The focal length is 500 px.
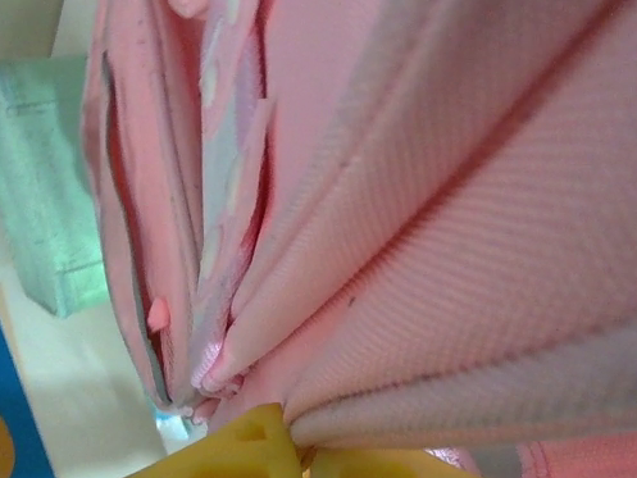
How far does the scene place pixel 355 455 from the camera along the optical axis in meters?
0.072

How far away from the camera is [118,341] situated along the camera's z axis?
2.332 ft

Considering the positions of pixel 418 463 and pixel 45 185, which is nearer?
pixel 418 463

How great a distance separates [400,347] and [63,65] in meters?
0.514

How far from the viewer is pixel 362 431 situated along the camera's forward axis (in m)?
0.067

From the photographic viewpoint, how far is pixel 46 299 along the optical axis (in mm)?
509

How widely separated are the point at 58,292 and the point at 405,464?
481 millimetres

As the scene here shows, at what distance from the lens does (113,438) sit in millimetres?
677

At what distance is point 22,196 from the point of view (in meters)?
0.471

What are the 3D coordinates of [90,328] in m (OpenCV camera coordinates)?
(-0.325, 0.128, 0.694)

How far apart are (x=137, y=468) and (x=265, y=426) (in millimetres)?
714

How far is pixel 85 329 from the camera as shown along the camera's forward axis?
0.691m

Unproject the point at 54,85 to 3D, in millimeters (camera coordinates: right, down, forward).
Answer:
(-248, -144, 462)

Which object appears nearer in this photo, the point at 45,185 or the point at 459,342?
the point at 459,342

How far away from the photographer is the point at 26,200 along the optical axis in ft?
1.517

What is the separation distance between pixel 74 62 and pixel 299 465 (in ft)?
1.692

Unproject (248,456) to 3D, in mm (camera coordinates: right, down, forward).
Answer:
(-10, 32, 71)

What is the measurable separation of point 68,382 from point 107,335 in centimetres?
8.1

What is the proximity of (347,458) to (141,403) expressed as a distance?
71.9cm

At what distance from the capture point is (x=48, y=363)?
65.5 cm
